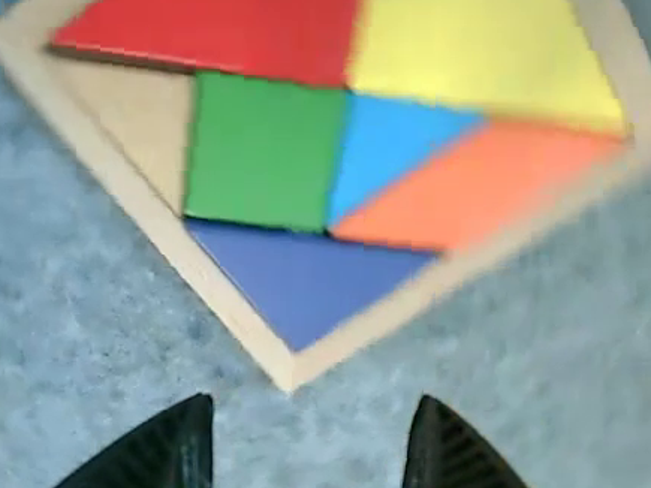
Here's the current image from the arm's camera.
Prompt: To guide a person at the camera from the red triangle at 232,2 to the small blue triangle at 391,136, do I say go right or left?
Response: right

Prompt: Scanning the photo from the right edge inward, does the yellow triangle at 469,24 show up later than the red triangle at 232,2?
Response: no

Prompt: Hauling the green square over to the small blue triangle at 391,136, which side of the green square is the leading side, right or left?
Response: right

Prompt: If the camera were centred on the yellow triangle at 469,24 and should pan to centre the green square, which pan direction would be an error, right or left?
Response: right

